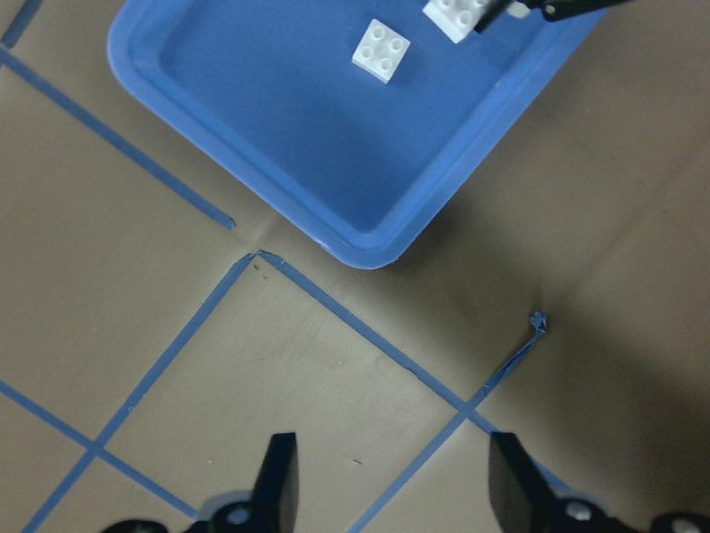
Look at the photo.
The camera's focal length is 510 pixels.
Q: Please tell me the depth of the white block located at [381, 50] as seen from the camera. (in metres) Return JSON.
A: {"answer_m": 0.381}
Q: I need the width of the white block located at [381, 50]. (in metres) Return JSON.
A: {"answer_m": 0.032}
